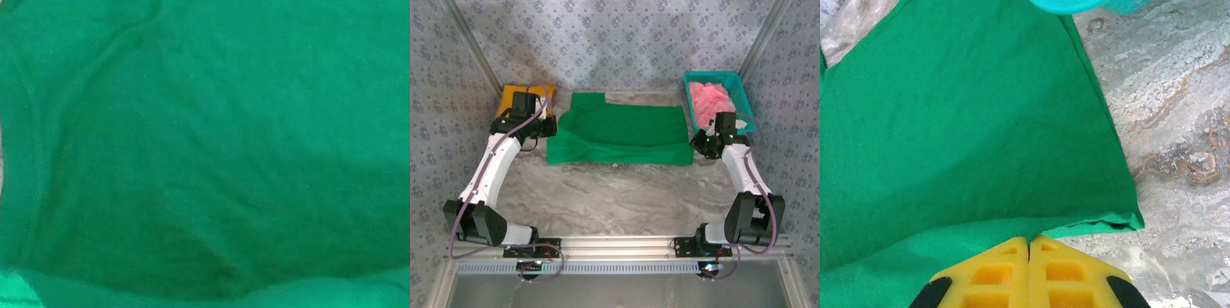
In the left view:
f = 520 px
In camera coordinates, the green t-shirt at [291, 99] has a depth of thirty-seven centimetres.
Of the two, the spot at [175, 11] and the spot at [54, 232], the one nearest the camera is the spot at [54, 232].
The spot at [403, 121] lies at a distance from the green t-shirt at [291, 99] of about nine centimetres.
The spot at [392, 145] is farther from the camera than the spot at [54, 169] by seven centimetres.
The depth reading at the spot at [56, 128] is thirty-two centimetres.
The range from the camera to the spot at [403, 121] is thirty-nine centimetres.
